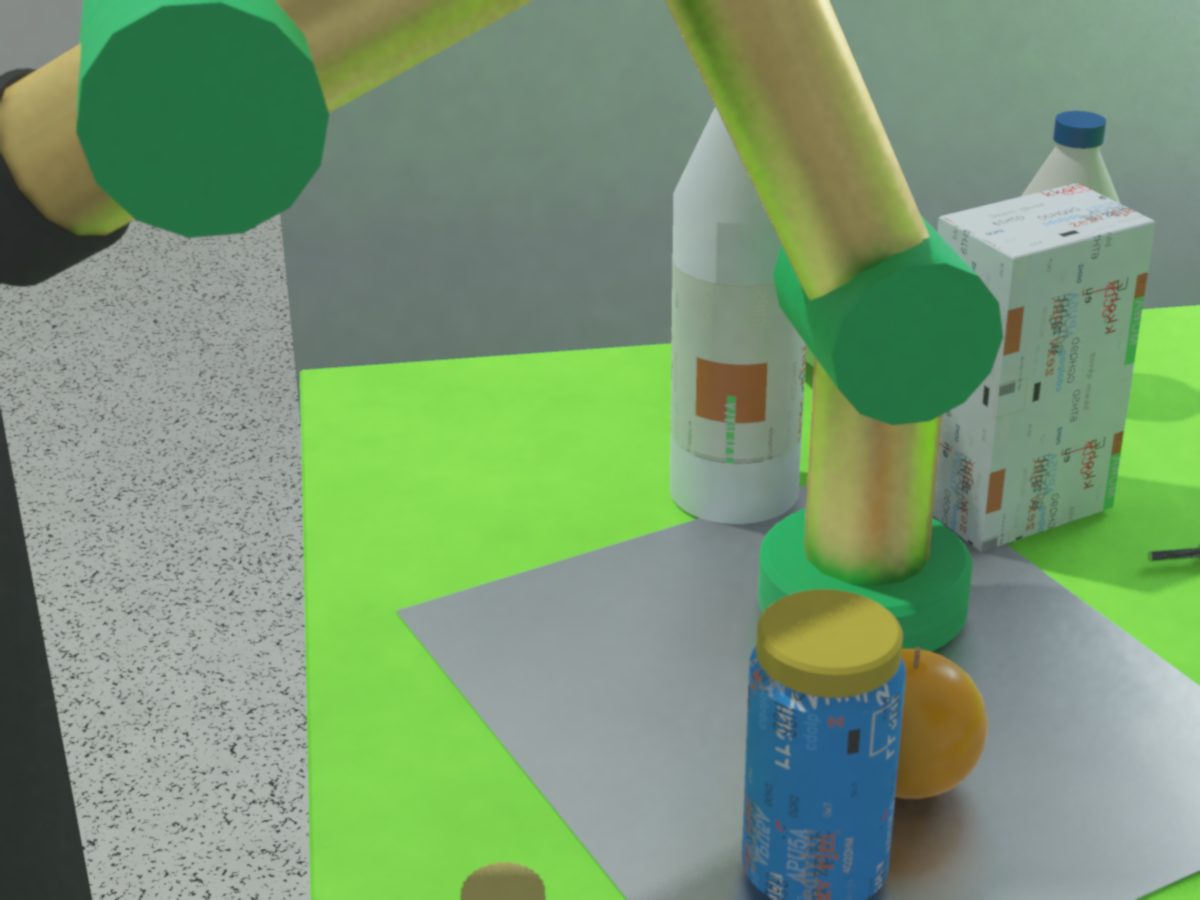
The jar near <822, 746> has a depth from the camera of 77.3 cm.
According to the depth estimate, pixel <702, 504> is 109.7 cm from the camera.
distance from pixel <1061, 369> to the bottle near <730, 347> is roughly 17.9 cm
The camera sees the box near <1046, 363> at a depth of 102.6 cm.
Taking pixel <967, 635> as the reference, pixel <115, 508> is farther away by 164.8 cm.
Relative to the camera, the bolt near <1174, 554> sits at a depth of 105.7 cm.
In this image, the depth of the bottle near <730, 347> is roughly 104.1 cm.
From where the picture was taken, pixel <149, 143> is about 65.2 cm away.
